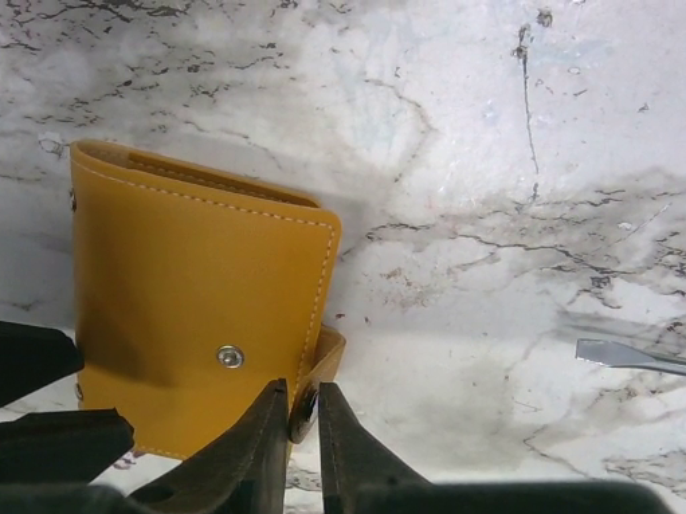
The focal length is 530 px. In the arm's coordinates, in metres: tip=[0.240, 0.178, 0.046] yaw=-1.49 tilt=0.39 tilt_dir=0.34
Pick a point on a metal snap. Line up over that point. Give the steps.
Metal snap: pixel (230, 356)
Spot straight below the gripper: (311, 364)
Offset right in the image ≈ -0.025 m
Offset up in the image ≈ 0.003 m
Image right, in the arm's axes = (cos(yaw), sin(yaw)) = (cos(-1.49), sin(-1.49)) = (0.081, -0.997)
Image up, in the arm's axes = (-sin(yaw), cos(yaw)) = (0.997, 0.081)
Move = offset right × image right + offset up × image up = -0.025 × (0.081, -0.997) + 0.003 × (0.997, 0.081) = (0.001, 0.025) m
Target = tip + move = (0.240, 0.178) + (0.001, 0.025) = (0.241, 0.203) m
Length of the move = √(0.001² + 0.025²) = 0.025 m
Already lined up (within 0.02 m)? 0.025 ≥ 0.02, so no
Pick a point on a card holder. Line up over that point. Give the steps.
Card holder: pixel (203, 265)
Spot straight below the gripper: (311, 364)
Offset right in the image ≈ -0.029 m
Offset up in the image ≈ 0.033 m
Image right, in the arm's axes = (cos(yaw), sin(yaw)) = (cos(-1.49), sin(-1.49)) = (0.081, -0.997)
Image up, in the arm's axes = (-sin(yaw), cos(yaw)) = (0.997, 0.081)
Move = offset right × image right + offset up × image up = -0.029 × (0.081, -0.997) + 0.033 × (0.997, 0.081) = (0.031, 0.032) m
Target = tip + move = (0.240, 0.178) + (0.031, 0.032) = (0.271, 0.210) m
Length of the move = √(0.031² + 0.032²) = 0.045 m
Already lined up (within 0.02 m)? 0.045 ≥ 0.02, so no
